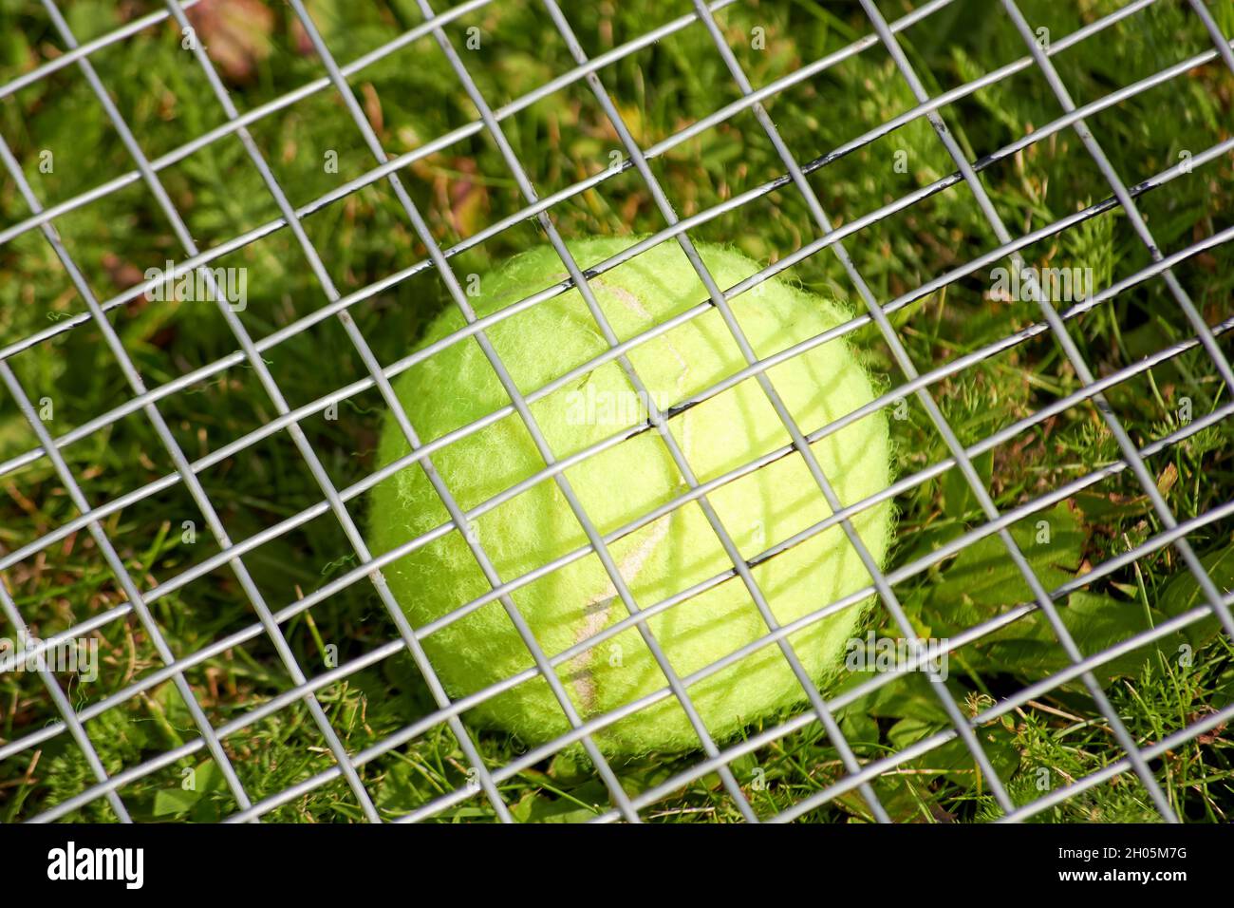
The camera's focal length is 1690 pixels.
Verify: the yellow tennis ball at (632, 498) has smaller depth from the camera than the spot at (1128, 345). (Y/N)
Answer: Y
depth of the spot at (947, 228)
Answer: 27.9 cm
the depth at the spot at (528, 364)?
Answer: 21.4 cm
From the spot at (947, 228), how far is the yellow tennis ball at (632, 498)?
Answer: 10.0 cm
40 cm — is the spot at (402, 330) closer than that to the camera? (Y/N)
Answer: Y
